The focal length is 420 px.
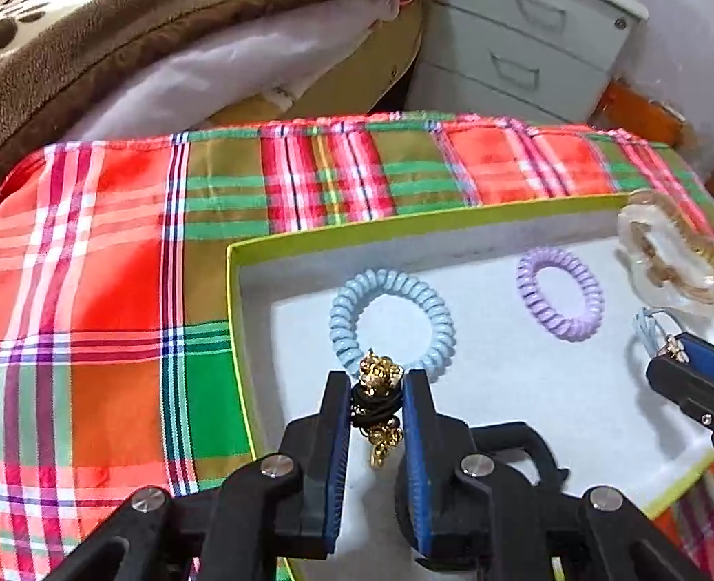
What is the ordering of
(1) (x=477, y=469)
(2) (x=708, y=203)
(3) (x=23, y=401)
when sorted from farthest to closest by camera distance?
(2) (x=708, y=203), (3) (x=23, y=401), (1) (x=477, y=469)

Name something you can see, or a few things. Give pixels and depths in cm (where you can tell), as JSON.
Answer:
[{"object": "yellow-rimmed tray", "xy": [242, 352], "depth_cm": 13.9}, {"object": "brown blanket", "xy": [71, 7]}, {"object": "plaid cloth", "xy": [92, 283], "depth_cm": 16.2}]

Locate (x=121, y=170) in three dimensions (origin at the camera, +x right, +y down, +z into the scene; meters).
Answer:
(-0.128, -0.063, 0.198)

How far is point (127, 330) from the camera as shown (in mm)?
158

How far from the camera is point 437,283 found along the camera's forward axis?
0.194m

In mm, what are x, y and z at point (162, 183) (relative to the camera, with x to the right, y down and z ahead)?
(-101, -54, 198)

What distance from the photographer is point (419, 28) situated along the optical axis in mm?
721

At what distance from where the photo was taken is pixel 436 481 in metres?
0.072

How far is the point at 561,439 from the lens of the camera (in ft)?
0.525

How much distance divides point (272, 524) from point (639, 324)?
187mm

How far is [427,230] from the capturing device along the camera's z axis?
18.3 cm

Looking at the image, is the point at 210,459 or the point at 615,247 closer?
the point at 210,459

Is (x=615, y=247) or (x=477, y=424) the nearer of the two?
(x=477, y=424)

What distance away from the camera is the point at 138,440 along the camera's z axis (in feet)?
0.452

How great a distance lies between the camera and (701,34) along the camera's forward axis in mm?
728

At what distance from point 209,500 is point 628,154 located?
1.249ft

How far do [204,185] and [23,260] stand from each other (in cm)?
10.6

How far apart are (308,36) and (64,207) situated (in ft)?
1.191
